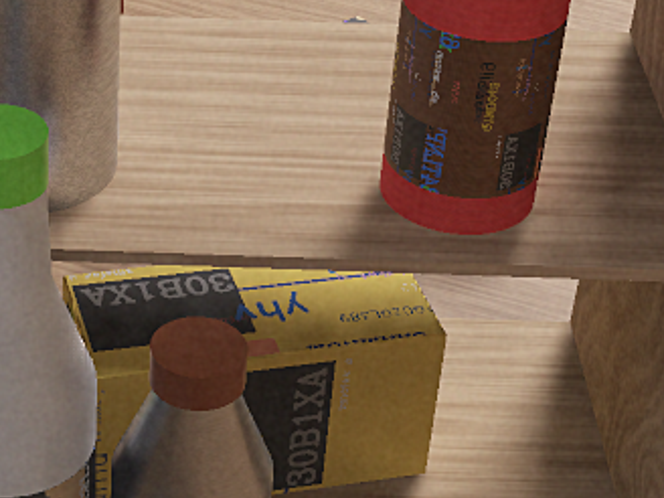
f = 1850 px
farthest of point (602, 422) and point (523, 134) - point (602, 422)
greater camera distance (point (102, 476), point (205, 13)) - point (205, 13)
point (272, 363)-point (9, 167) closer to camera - point (9, 167)
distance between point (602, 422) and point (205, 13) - 39.9 cm
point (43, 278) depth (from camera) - 55.0 cm
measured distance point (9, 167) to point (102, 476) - 22.0 cm
